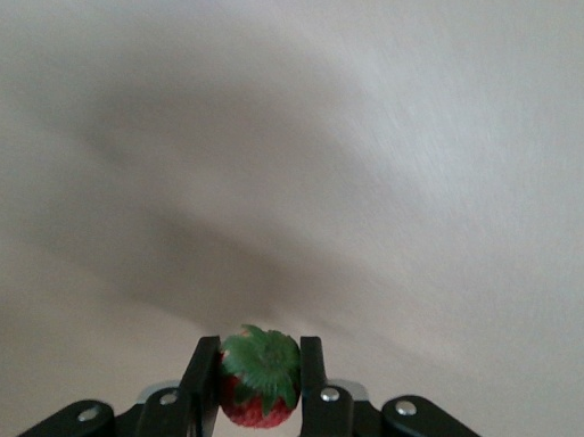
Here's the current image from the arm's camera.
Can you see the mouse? no
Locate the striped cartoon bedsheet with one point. I'd need a view that shows the striped cartoon bedsheet, and this one doesn't.
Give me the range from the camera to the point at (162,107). That's 17.5 cm.
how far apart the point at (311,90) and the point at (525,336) That's roughly 14.3 cm.
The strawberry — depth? Close to 13.9 cm.
